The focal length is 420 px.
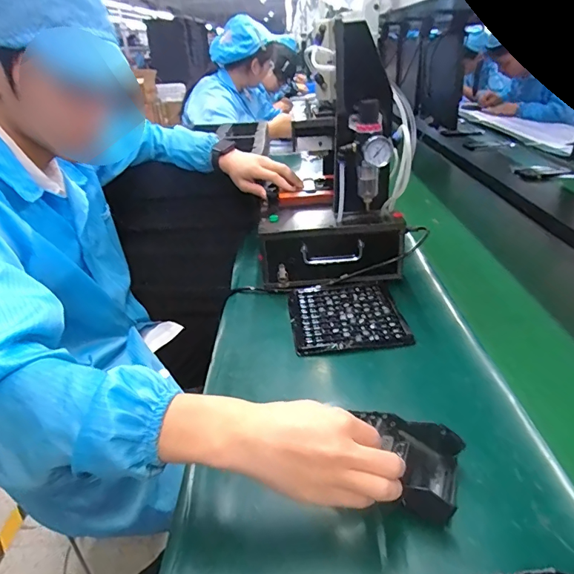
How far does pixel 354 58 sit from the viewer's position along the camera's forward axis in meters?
0.596

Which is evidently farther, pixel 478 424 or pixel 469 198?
pixel 469 198

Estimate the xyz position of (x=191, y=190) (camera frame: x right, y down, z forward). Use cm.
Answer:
(-22.1, -22.2, 97.2)

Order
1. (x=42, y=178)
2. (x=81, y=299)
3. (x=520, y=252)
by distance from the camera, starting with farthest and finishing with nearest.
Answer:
(x=520, y=252) → (x=81, y=299) → (x=42, y=178)

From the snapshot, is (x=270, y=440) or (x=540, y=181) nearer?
(x=270, y=440)

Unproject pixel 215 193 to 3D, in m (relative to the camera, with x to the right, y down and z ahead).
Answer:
(-0.167, -0.219, 0.983)

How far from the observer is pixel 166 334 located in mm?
921

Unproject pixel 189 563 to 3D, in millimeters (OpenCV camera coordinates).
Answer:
(-81, 229, 348)

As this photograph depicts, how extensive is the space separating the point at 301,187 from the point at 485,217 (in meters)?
1.031

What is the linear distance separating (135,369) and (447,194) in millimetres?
1621

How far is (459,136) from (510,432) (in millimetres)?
1541

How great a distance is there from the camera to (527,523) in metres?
0.361

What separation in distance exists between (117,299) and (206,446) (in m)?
0.568

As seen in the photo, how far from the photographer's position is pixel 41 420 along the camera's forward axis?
0.361m

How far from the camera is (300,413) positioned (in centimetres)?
33.6

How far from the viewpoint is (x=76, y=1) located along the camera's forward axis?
1.732 ft

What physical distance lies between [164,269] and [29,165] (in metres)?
0.487

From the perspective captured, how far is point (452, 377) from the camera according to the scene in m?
0.520

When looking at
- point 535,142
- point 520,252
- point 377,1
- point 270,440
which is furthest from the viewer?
point 535,142

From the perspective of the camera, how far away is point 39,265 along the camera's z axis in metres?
0.606

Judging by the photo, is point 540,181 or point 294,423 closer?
point 294,423

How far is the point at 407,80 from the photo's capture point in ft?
6.178

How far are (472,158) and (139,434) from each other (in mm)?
1592
